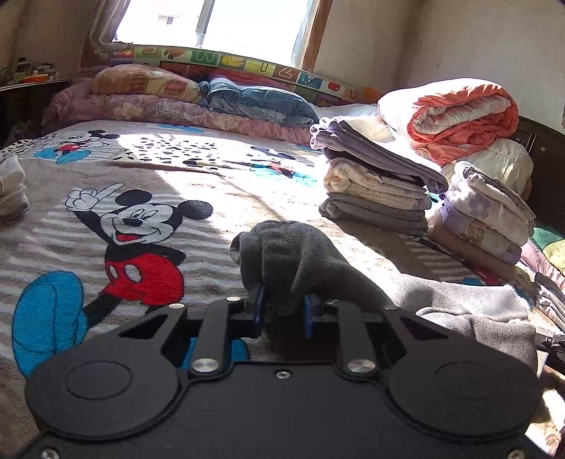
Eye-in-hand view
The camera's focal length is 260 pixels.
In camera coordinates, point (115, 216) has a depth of 0.301m.
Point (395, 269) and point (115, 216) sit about 0.407m from each other.
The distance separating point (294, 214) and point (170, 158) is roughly 0.353m.
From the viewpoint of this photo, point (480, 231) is 0.440m away.
